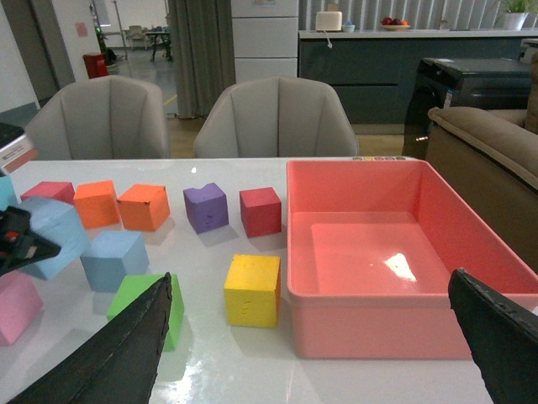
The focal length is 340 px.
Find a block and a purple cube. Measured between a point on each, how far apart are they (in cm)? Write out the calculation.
Block: at (253, 279), depth: about 38.7 cm
Purple cube: at (206, 205), depth: about 56.2 cm
Offset in the image plane: about 12.2 cm
Depth offset = 56.2 - 38.7 = 17.5 cm
Total distance = sqrt(offset in the image plane^2 + depth offset^2) = sqrt(12.2^2 + 17.5^2) = 21.3 cm
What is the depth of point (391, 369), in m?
0.357
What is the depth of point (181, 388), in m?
0.346
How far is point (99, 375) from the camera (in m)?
0.065
